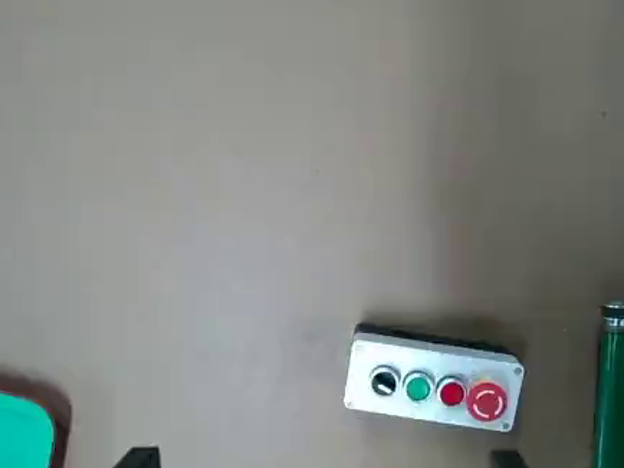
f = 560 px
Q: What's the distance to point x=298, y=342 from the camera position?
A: About 0.608 m
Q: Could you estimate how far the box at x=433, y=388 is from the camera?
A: About 0.523 m
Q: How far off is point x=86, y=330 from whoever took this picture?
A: About 0.630 m
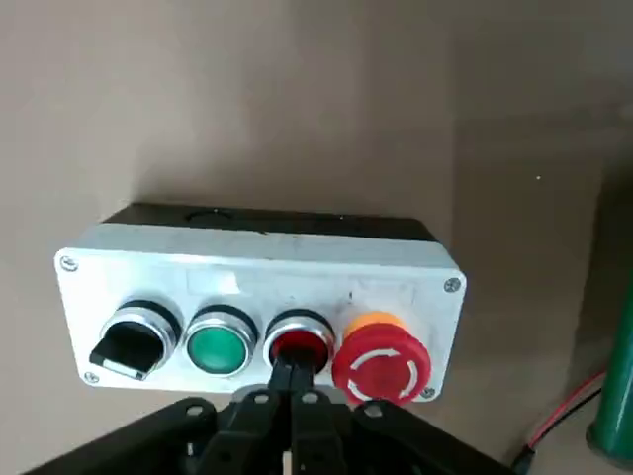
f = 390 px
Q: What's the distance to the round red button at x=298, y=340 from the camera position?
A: About 0.154 m
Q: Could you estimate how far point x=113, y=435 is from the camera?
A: About 0.092 m
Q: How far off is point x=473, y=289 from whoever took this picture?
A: About 0.234 m
